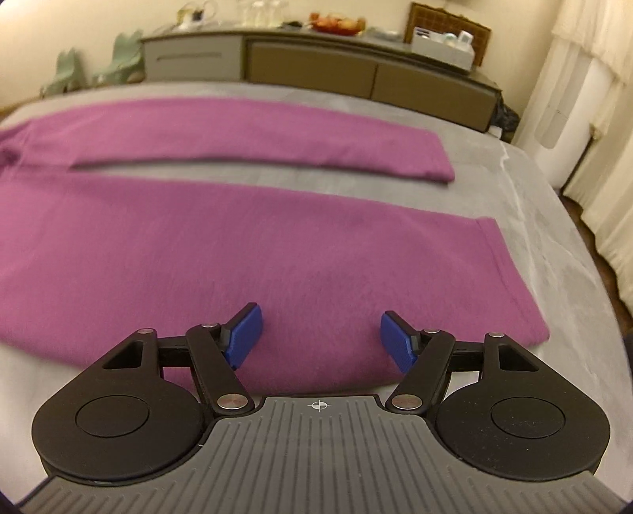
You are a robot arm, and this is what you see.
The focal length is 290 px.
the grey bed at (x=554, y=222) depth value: 25.4 cm
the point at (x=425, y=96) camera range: 108.1 cm
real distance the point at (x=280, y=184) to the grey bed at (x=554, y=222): 29.7 cm
